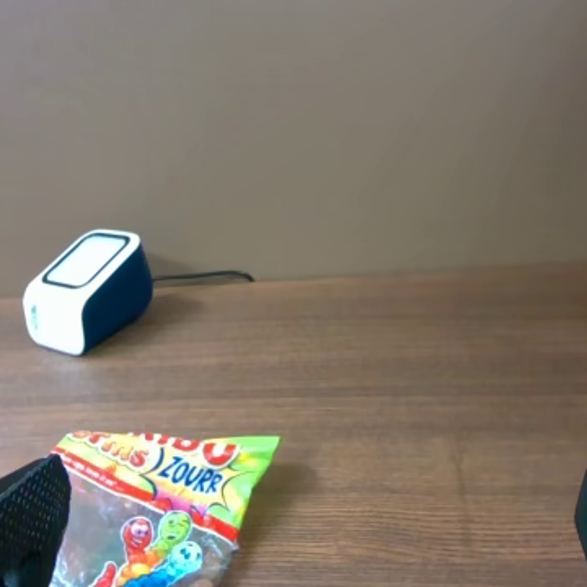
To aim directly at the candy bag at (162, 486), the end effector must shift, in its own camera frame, down.
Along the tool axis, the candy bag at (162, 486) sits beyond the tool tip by fifteen centimetres.
